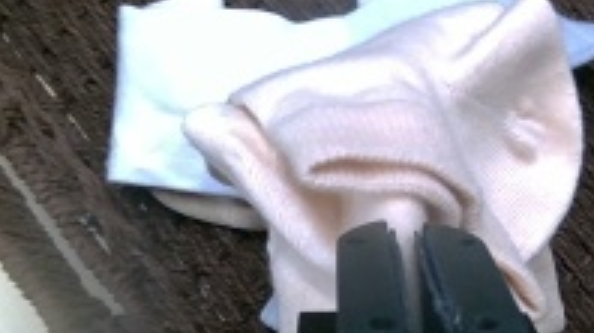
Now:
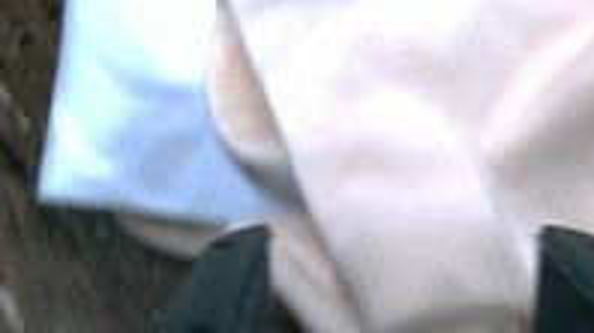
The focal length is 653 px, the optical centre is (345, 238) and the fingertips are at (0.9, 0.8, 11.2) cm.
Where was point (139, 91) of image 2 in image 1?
[170, 112]
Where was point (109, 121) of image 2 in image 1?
[151, 132]
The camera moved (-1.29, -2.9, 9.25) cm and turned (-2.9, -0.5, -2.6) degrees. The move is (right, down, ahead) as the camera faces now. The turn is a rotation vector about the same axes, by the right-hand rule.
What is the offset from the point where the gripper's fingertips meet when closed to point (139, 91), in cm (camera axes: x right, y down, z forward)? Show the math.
Same point in image 1: (170, 112)
Lens distortion: small
Without the rotation = (170, 112) rotated by (2.9, 0.5, 2.6) degrees = (181, 70)
Disparity in x = 181 − 139 = 42 px
Pixels from centre = 181 − 345 = -164 px
Depth = (focal length × move right − pixels from centre × move ahead) / disparity = (653 × (-1.29) − (-164) × 9.25) / 42 = (-842.37 − (-1517)) / 42 = 674.63 / 42 = 16.1 cm
Right of the camera = (x − centre x) × depth / focal length = (139 − 345) × 16.1 / 653 = -5.1 cm
Down from the camera = (y − centre y) × depth / focal length = (91 − 238) × 16.1 / 653 = -3.6 cm
Offset = (right, down, depth) − fingertips = (-5.1, -3.6, 16.1) − (0.9, 0.8, 11.2) = (-6.0, -4.4, 4.9) cm
Between the fingers? no
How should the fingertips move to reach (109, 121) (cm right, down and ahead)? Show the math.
Same point in image 1: (151, 132)
Lens distortion: small
Without the rotation = (151, 132) rotated by (2.9, 0.5, 2.6) degrees = (161, 89)
Disparity in x = 161 − 109 = 52 px
Pixels from centre = 161 − 345 = -184 px
Depth = (focal length × move right − pixels from centre × move ahead) / disparity = (653 × (-1.29) − (-184) × 9.25) / 52 = (-842.37 − (-1702)) / 52 = 859.63 / 52 = 16.5 cm
Right of the camera = (x − centre x) × depth / focal length = (109 − 345) × 16.5 / 653 = -6.0 cm
Down from the camera = (y − centre y) × depth / focal length = (121 − 238) × 16.5 / 653 = -3.0 cm
Offset = (right, down, depth) − fingertips = (-6.0, -3.0, 16.5) − (0.9, 0.8, 11.2) = (-6.9, -3.8, 5.3) cm
Between the fingers? no
